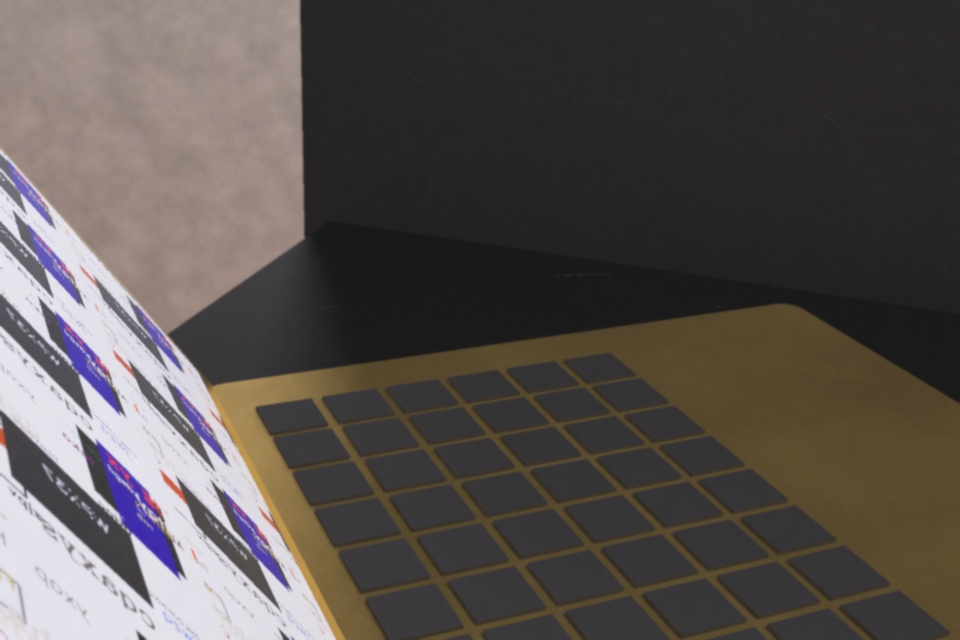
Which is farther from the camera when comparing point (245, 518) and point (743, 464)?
point (743, 464)

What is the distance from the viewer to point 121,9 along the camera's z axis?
2.203m

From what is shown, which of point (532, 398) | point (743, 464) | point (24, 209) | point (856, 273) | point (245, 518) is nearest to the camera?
point (245, 518)

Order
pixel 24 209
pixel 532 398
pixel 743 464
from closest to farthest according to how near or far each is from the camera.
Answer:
pixel 24 209, pixel 743 464, pixel 532 398

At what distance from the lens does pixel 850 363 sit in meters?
0.396

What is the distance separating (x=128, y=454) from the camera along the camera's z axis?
0.645 ft

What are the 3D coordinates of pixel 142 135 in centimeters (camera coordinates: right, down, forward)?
(-60.2, -32.9, 228.9)

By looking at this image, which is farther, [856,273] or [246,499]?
[856,273]

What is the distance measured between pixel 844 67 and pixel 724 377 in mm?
137

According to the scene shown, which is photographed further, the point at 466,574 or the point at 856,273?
the point at 856,273

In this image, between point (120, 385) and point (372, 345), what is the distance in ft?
0.640

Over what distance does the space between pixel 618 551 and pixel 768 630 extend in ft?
0.129

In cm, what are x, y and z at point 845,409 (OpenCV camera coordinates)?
(10.4, 2.6, 36.7)

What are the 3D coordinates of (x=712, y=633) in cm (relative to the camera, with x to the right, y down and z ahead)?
(4.9, 6.5, 26.8)

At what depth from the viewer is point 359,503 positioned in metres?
0.309

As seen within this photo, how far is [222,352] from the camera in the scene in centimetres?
41.6

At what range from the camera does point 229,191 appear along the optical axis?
233.0 cm

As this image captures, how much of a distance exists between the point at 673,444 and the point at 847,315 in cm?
15.1

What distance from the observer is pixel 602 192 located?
1.630 feet

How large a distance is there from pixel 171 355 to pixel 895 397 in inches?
8.12

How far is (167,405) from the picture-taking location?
0.869ft

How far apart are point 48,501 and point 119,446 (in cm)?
5.4

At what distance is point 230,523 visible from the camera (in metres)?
0.234
